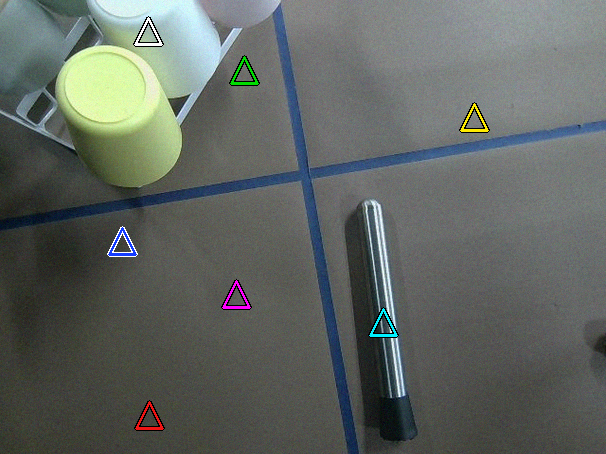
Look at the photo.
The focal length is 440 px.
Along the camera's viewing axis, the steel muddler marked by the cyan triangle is 15 inches out.
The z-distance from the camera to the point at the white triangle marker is 10 inches.
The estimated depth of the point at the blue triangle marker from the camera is 16 inches.
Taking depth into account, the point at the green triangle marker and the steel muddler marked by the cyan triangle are 10 inches apart.
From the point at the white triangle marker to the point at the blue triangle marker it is 8 inches.
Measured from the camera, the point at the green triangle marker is 16 inches away.
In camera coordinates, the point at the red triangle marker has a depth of 15 inches.
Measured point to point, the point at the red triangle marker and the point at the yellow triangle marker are 16 inches apart.
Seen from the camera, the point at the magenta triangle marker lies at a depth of 16 inches.
